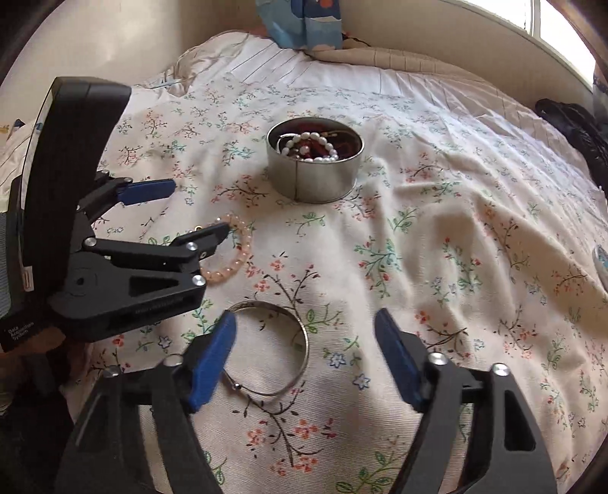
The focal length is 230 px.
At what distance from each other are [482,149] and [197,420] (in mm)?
468

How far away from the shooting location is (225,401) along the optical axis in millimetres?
109

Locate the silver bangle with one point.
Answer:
(276, 350)

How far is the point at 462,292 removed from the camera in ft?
0.47

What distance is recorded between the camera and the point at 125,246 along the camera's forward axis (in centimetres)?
9.7

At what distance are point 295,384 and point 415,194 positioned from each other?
0.20 m

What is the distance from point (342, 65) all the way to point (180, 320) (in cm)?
86.5

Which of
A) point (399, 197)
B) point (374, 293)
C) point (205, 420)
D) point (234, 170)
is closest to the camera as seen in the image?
point (205, 420)

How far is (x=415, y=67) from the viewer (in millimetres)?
548

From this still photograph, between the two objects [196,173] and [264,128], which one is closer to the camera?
[196,173]

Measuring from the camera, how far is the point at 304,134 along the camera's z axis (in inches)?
9.20

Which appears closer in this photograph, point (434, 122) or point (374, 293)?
point (374, 293)

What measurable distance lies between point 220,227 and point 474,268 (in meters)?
0.20

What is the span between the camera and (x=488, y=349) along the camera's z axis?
12.1 centimetres

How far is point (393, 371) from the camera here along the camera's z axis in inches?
3.19

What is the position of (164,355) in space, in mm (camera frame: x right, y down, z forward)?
(-87, 62, 115)

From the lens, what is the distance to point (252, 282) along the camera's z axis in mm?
167

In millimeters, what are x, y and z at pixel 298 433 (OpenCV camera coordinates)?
(-4, 92, 95)
